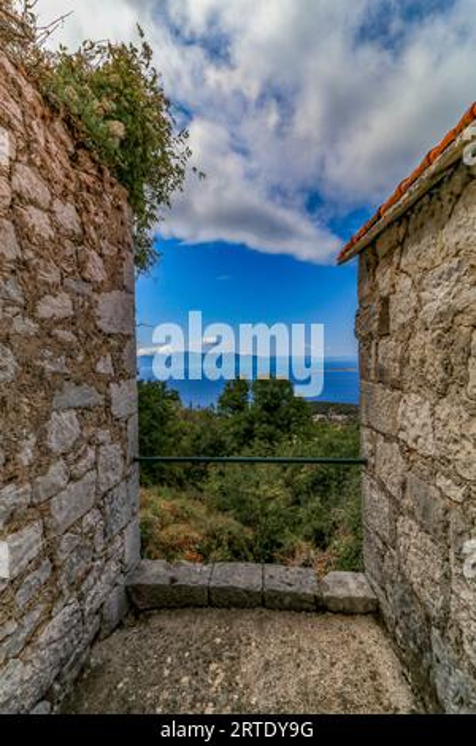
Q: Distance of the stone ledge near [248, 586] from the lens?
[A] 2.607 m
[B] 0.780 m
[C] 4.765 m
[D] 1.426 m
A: A
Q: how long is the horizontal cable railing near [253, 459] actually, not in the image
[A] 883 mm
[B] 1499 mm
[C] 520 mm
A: B
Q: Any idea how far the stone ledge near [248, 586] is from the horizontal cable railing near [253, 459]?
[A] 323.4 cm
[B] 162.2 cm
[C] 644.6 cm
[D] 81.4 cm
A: D
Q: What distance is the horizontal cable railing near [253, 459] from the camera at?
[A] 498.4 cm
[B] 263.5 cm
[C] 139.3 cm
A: B
